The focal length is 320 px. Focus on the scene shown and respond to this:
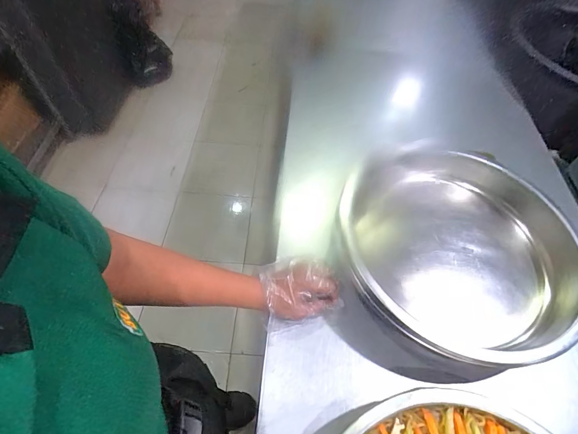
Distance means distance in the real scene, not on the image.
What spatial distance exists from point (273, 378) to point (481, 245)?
42.9 centimetres

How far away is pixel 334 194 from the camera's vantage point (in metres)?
0.97

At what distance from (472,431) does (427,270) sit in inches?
8.92

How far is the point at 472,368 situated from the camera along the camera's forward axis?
44.8cm

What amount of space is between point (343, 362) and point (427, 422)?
12.7cm

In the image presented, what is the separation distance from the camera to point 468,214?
61.6 cm

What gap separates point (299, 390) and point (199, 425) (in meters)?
0.16

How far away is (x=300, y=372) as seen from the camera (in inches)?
17.89

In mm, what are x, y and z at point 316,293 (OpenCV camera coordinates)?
(40, 115, 472)

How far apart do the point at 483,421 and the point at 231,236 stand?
1.82 m

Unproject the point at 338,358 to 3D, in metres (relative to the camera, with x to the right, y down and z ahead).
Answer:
(0.072, 0.210, 0.467)

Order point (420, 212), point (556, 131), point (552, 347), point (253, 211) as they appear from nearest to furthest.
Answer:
1. point (552, 347)
2. point (420, 212)
3. point (556, 131)
4. point (253, 211)

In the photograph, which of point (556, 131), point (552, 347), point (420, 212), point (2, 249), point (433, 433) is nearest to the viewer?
point (2, 249)

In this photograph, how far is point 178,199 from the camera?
2073 mm

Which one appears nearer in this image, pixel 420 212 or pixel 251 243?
pixel 420 212

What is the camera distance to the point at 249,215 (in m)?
1.97

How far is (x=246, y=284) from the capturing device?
0.46 m

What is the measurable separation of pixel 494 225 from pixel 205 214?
5.649 feet

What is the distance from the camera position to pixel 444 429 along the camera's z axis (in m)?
0.37

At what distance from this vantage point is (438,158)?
630 millimetres

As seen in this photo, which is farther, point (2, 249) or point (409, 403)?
point (409, 403)

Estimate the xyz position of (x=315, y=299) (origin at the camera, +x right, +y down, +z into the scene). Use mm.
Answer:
(39, 125, 476)

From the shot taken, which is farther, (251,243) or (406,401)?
(251,243)
